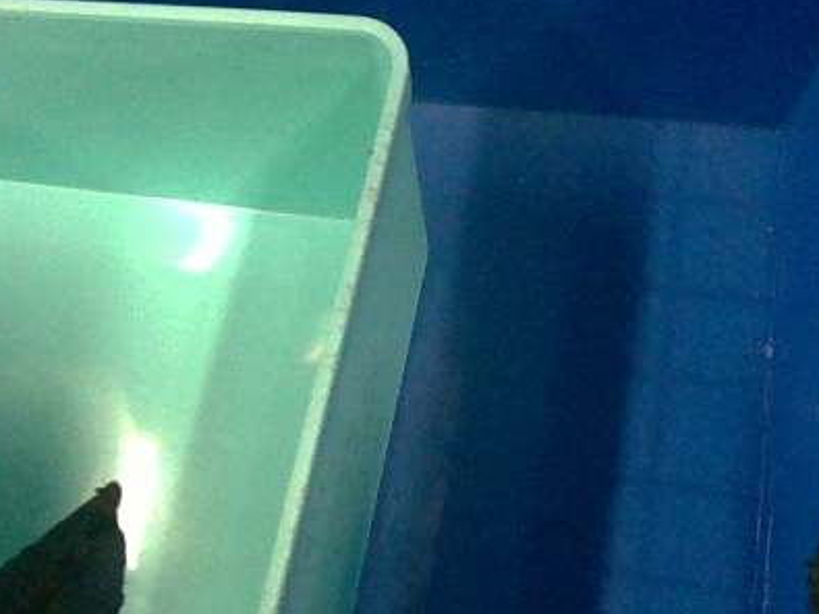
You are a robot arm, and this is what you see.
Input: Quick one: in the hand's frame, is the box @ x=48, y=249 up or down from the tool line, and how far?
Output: Down 55 mm.
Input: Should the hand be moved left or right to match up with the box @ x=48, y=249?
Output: Left.
